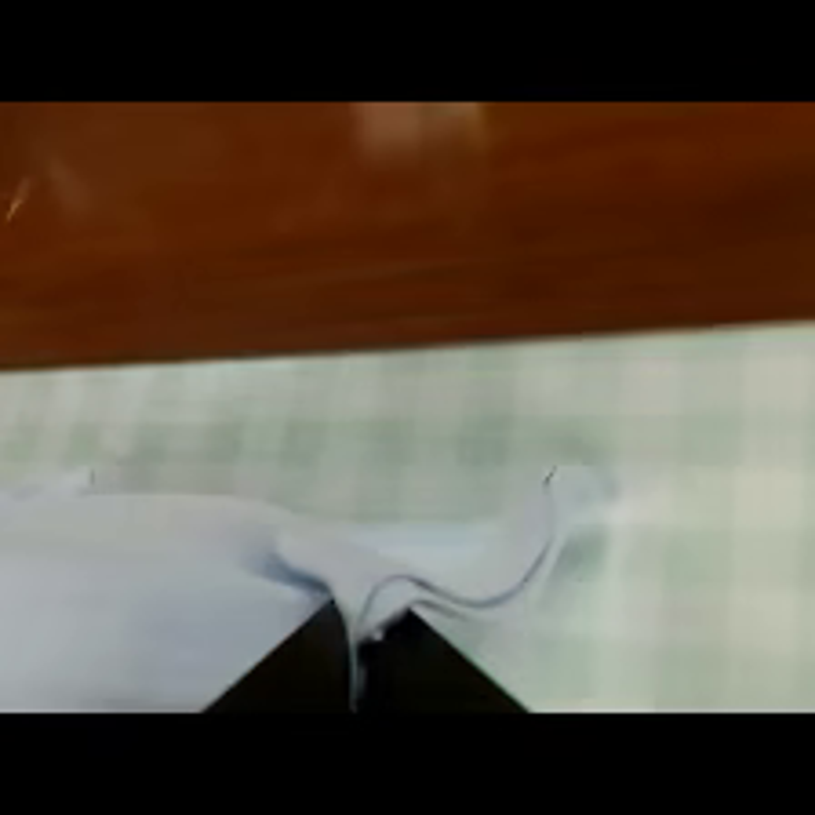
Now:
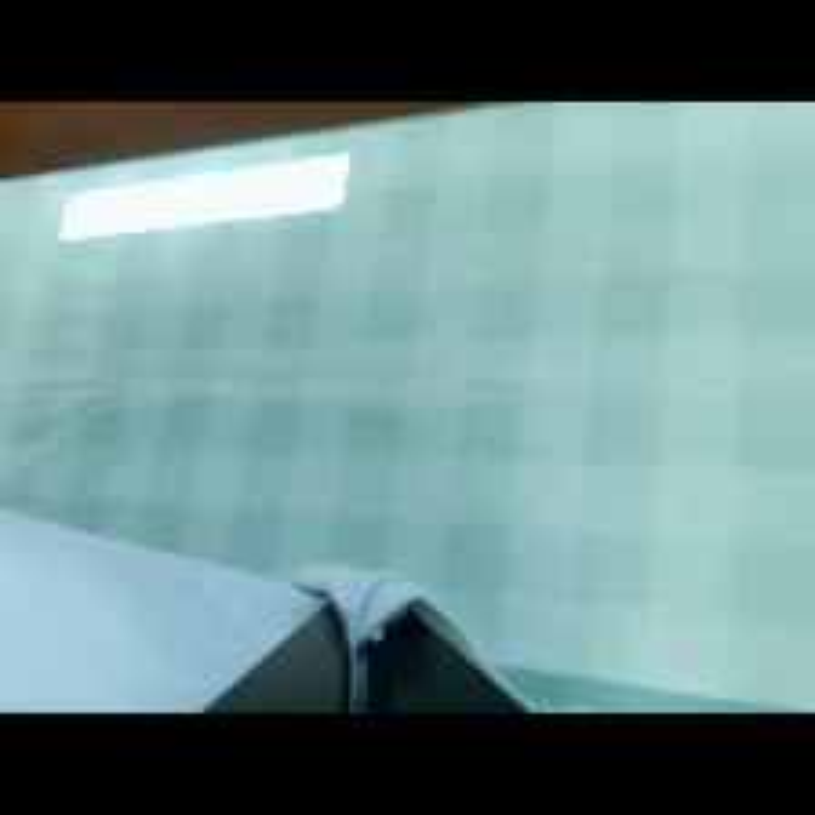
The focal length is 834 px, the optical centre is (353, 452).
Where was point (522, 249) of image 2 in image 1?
[486, 482]
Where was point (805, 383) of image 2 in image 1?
[720, 623]
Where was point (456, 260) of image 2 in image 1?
[430, 486]
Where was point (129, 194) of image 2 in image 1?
[141, 397]
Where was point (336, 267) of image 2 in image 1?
[325, 482]
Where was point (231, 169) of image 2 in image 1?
[235, 384]
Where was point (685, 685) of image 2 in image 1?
out of view
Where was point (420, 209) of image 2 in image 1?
[400, 438]
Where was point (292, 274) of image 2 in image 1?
[286, 484]
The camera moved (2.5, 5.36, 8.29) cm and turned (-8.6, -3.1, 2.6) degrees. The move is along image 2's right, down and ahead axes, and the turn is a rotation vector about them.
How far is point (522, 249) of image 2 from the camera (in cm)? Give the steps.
In image 1: (486, 482)
Lens distortion: small
Corrected for the turn = (486, 482) rotated by (8.6, 3.1, -2.6) degrees = (532, 349)
Disparity in y = 349 − 249 = 100 px
Pixels from centre = 349 − 452 = -103 px
Depth = (focal length × move down − pixels from centre × move ahead) / disparity = (834 × 5.36 − (-103) × 8.29) / 100 = (4470.24 − (-853.87)) / 100 = 5324.11 / 100 = 53.2 cm
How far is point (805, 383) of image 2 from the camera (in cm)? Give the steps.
In image 1: (720, 623)
Lens distortion: small
Corrected for the turn = (720, 623) rotated by (8.6, 3.1, -2.6) degrees = (773, 480)
Disparity in y = 480 − 383 = 97 px
Pixels from centre = 480 − 452 = 28 px
Depth = (focal length × move down − pixels from centre × move ahead) / disparity = (834 × 5.36 − 28 × 8.29) / 97 = (4470.24 − 232.12) / 97 = 4238.12 / 97 = 43.7 cm
